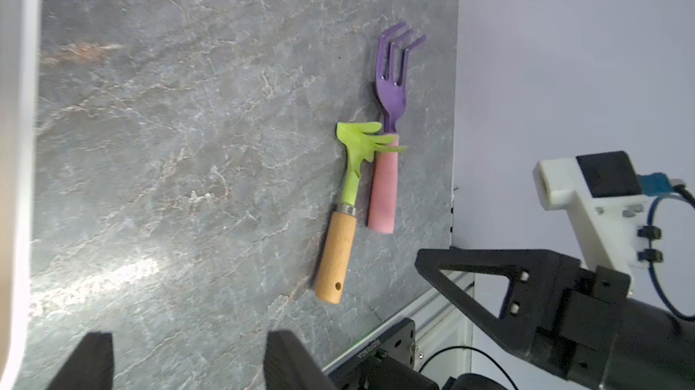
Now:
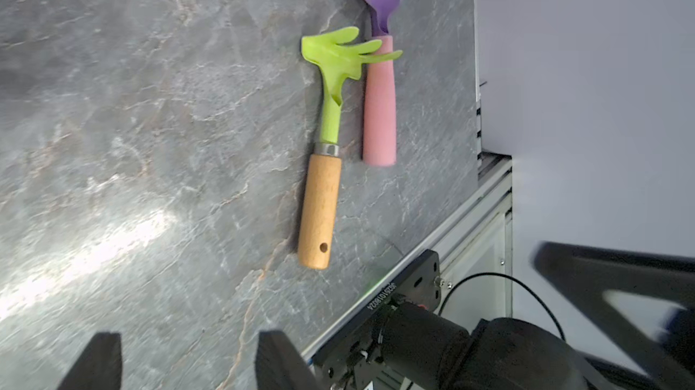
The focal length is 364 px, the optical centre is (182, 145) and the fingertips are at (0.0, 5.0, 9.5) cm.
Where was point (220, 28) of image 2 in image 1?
[288, 104]
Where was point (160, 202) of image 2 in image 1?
[231, 222]
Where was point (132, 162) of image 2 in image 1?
[220, 187]
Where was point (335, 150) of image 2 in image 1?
[352, 211]
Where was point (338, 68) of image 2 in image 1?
[358, 150]
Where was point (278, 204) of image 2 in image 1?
[306, 245]
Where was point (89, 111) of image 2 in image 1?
[202, 144]
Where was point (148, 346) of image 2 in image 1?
[203, 336]
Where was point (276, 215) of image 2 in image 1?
[303, 254]
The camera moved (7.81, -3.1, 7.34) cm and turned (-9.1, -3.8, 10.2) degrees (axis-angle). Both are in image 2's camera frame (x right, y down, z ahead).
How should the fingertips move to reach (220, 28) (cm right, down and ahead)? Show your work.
Same point in image 1: (288, 104)
Lens distortion: small
With the camera's turn undone = (288, 104) rotated by (9.1, 3.8, -10.2) degrees = (304, 21)
Shift in x = 304 − 220 = 84 px
Pixels from centre = 304 − 182 = 122 px
Depth = (focal length × move right − pixels from centre × move ahead) / shift = (364 × 7.81 − 122 × 7.34) / 84 = (2842.84 − 895.48) / 84 = 1947.36 / 84 = 23.2 cm
Right of the camera ≈ 2.4 cm
Down from the camera ≈ -7.0 cm
Offset = (right, down, depth) − fingertips = (2.4, -7.0, 23.2) − (0.0, 5.0, 9.5) = (2.4, -12.0, 13.7) cm
Between the fingers? no
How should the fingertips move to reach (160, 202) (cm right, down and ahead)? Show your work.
Same point in image 1: (231, 222)
Lens distortion: small
With the camera's turn undone = (231, 222) rotated by (9.1, 3.8, -10.2) degrees = (262, 152)
Shift in x = 262 − 160 = 102 px
Pixels from centre = 262 − 182 = 80 px
Depth = (focal length × move right − pixels from centre × move ahead) / shift = (364 × 7.81 − 80 × 7.34) / 102 = (2842.84 − 587.2) / 102 = 2255.64 / 102 = 22.1 cm
Right of the camera ≈ -1.4 cm
Down from the camera ≈ 3.3 cm
Offset = (right, down, depth) − fingertips = (-1.4, 3.3, 22.1) − (0.0, 5.0, 9.5) = (-1.4, -1.7, 12.6) cm
Between the fingers? no
